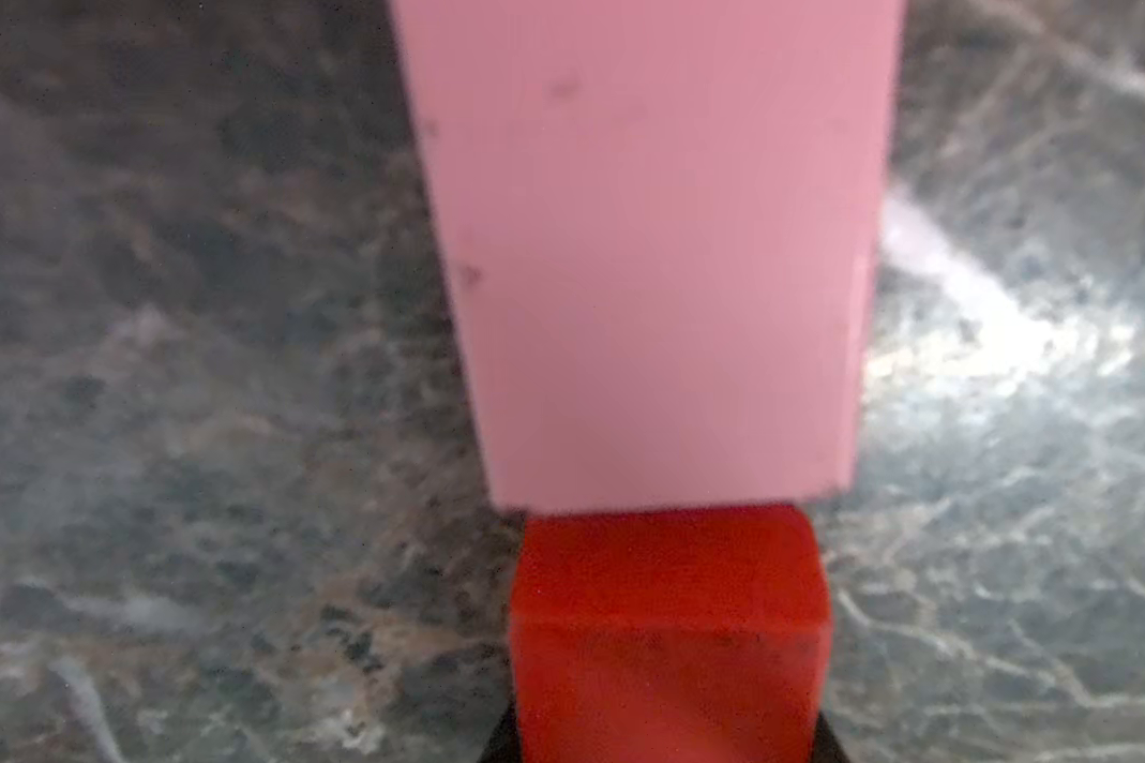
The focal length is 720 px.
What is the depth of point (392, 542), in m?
0.08
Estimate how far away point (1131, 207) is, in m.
0.06
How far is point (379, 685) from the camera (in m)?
0.09
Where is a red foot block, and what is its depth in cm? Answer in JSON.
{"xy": [704, 655], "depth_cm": 6.5}
